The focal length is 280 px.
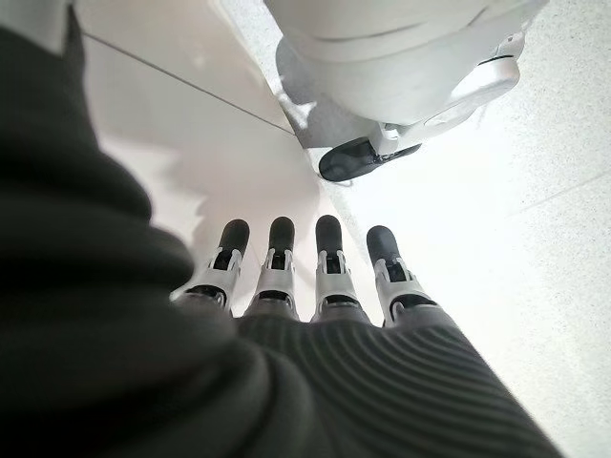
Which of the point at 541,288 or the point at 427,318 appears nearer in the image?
the point at 427,318

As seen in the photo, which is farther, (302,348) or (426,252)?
(426,252)

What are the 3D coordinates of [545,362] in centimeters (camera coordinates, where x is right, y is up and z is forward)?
(45.8, -22.8, 48.5)

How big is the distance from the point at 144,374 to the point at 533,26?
0.649 meters

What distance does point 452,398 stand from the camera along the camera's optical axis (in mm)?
55

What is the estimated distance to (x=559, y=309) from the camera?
475 mm

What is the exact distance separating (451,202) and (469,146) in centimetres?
9.6

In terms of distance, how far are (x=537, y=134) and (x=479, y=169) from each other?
3.74 inches

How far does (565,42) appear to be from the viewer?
416mm

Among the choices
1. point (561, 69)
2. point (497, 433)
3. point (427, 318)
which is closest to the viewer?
point (497, 433)

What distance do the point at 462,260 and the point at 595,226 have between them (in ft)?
0.672

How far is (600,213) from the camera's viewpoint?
0.444m

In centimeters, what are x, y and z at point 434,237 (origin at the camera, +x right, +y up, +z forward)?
(27.3, -1.1, 50.5)

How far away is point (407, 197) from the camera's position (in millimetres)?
507

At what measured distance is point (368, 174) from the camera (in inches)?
20.22

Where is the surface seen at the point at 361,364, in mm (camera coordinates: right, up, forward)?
(17, -28, 61)

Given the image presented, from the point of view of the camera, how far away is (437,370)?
0.060 meters

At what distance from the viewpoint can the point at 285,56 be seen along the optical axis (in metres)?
0.518

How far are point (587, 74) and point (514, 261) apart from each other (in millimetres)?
307

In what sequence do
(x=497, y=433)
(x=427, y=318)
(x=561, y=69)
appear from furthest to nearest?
(x=561, y=69), (x=427, y=318), (x=497, y=433)

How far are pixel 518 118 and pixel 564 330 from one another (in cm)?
36.5

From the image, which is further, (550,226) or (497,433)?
(550,226)

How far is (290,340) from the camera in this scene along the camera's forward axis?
0.218 feet
